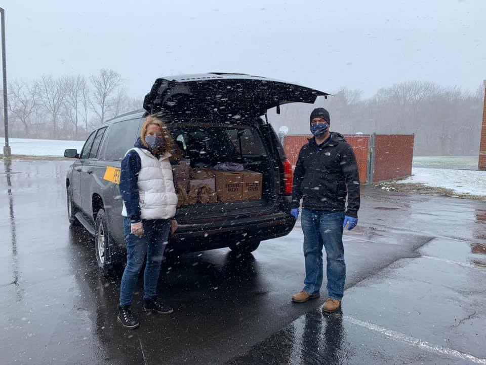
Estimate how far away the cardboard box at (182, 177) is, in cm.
423.4
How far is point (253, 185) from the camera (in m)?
4.570
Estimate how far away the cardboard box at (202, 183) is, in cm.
430.5
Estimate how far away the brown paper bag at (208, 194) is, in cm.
427.3
